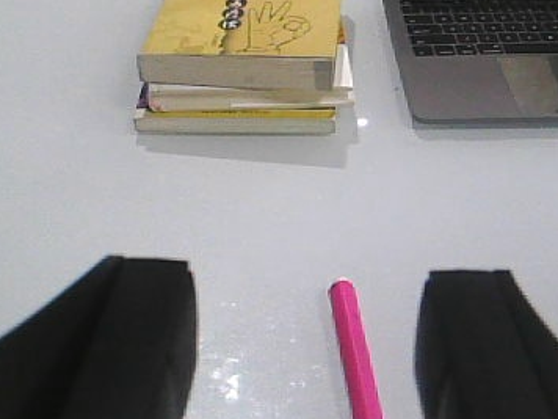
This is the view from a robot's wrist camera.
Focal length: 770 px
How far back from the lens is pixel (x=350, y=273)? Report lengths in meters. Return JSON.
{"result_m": 0.487}

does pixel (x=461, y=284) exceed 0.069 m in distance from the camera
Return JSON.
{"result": true}

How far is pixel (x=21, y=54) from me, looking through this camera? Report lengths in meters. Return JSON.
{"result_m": 0.677}

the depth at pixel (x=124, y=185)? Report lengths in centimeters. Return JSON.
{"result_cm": 54.9}

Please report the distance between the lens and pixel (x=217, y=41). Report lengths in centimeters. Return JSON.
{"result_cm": 56.8}

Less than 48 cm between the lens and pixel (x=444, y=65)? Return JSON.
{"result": false}

